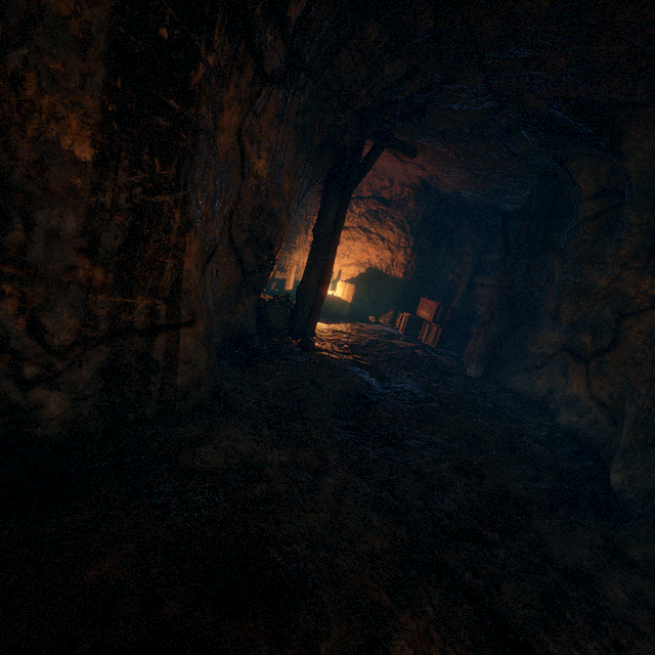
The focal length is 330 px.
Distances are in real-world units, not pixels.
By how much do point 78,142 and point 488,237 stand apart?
34.8 feet

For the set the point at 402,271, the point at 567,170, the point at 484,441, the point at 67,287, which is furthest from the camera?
the point at 402,271

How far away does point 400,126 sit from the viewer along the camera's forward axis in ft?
21.3

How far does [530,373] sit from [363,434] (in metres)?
4.90

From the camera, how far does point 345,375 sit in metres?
5.07

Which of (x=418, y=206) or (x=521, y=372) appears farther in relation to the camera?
(x=418, y=206)

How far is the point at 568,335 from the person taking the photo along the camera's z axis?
5.59m

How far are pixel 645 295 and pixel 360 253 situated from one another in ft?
25.5

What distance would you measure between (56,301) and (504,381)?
7920 millimetres

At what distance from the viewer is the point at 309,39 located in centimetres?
377

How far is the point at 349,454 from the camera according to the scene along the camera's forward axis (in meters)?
3.18

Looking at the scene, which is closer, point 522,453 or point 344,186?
point 522,453

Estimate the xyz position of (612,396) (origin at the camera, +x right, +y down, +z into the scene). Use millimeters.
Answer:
(4124, 999, 4738)

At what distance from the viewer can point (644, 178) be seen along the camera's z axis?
423 centimetres

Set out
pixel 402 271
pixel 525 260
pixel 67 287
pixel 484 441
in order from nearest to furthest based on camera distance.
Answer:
pixel 67 287 < pixel 484 441 < pixel 525 260 < pixel 402 271

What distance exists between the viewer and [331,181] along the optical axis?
19.5ft

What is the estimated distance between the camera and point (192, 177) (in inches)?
100

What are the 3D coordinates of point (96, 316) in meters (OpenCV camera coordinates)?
(-1.65, -0.08, 2.35)

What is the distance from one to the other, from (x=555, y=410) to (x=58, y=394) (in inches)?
286

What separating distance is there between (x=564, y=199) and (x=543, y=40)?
4.18m

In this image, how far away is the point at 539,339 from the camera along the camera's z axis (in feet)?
22.5

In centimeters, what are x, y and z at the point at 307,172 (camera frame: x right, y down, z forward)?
(-31, -243, 512)

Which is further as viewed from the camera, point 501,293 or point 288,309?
point 501,293
